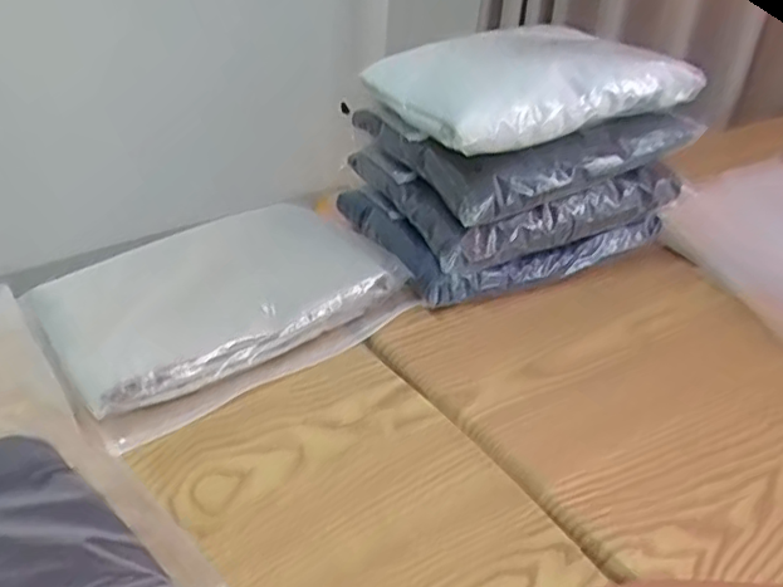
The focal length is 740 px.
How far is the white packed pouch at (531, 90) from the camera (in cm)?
73.1
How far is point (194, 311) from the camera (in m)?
0.630
